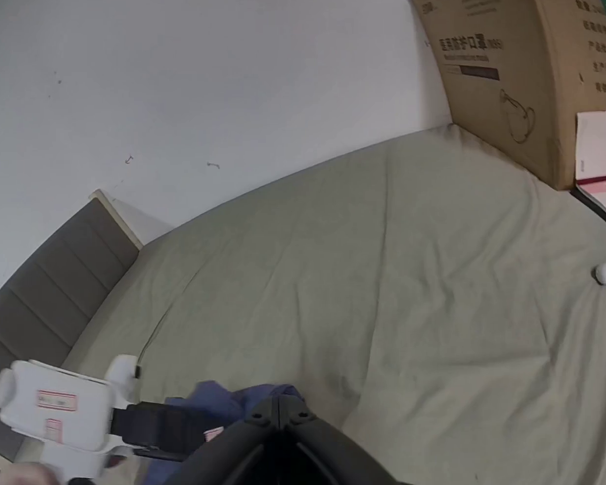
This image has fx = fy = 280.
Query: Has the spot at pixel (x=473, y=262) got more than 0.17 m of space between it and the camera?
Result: yes
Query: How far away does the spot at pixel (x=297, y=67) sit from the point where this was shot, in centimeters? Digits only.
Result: 86.1
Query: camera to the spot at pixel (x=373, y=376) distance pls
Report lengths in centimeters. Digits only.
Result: 29.4
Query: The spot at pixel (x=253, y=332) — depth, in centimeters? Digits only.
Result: 43.2
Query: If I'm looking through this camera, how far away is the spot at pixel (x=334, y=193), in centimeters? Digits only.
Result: 74.8
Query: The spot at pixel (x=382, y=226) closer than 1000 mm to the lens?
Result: yes
